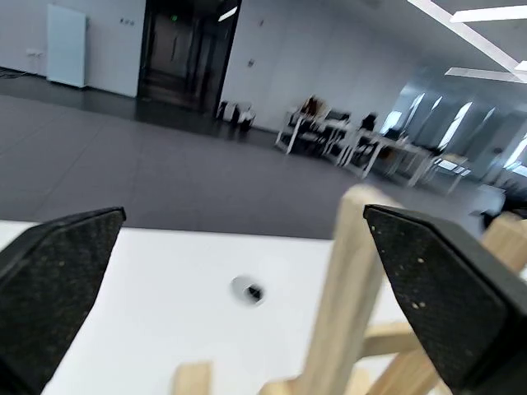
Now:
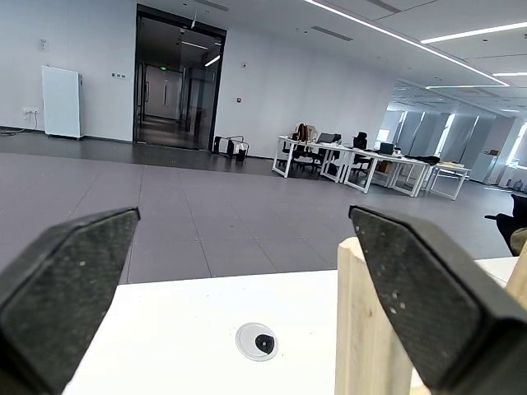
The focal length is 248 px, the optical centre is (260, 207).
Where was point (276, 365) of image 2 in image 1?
[264, 311]
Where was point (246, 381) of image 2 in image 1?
[238, 318]
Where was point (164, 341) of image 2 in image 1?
[169, 280]
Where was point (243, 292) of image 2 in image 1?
[240, 249]
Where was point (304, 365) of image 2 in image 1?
[288, 313]
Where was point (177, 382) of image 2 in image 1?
[180, 312]
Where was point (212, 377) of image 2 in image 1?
[210, 312]
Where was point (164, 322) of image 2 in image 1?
[169, 265]
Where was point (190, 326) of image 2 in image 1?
[192, 271]
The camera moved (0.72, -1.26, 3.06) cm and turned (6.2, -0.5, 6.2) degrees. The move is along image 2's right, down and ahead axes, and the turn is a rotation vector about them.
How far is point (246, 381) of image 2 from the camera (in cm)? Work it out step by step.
In image 1: (238, 318)
Lens distortion: small
Corrected for the turn = (238, 318) rotated by (-6.2, 0.5, -6.2) degrees = (253, 354)
Parallax in y = 354 − 381 = -27 px
Pixels from centre = 354 − 207 = 147 px
Depth = (focal length × move down − pixels from centre × move ahead) ÷ parallax = (248 × (-1.26) − 147 × 3.06) ÷ (-27) = (-312.48 − 449.82) ÷ (-27) = -762.3 ÷ (-27) = 28.2 cm
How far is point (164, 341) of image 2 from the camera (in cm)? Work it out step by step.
In image 1: (169, 280)
Lens distortion: small
Corrected for the turn = (169, 280) rotated by (-6.2, 0.5, -6.2) degrees = (178, 320)
Parallax in y = 320 − 341 = -21 px
Pixels from centre = 320 − 207 = 113 px
Depth = (focal length × move down − pixels from centre × move ahead) ÷ parallax = (248 × (-1.26) − 113 × 3.06) ÷ (-21) = (-312.48 − 345.78) ÷ (-21) = -658.26 ÷ (-21) = 31.3 cm
